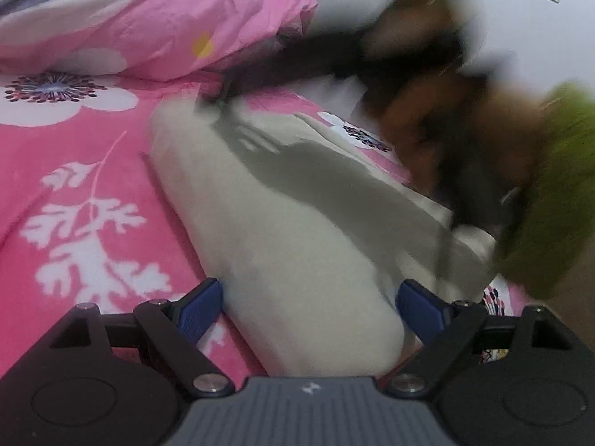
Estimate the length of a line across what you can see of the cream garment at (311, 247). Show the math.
True size ≈ 13.1 cm
Edge pixels: (188, 231), (432, 264)
Size in the image = √((432 − 188)² + (264 − 231)²) = 246 px
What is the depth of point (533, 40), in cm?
101.3
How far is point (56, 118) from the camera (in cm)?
24.8
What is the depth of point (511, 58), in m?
1.093
